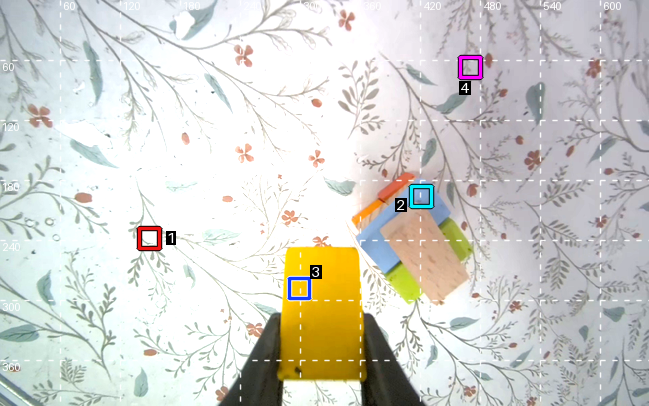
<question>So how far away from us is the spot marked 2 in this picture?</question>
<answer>Looks like 14.9 cm.</answer>
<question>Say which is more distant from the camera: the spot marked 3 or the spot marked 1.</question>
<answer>That would be the spot marked 1.</answer>
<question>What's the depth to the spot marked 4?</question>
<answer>The camera is 17.8 cm from the spot marked 4.</answer>
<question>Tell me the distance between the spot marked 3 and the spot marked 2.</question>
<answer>~10.3 cm</answer>
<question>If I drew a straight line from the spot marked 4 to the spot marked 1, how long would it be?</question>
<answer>approx 28.1 cm</answer>
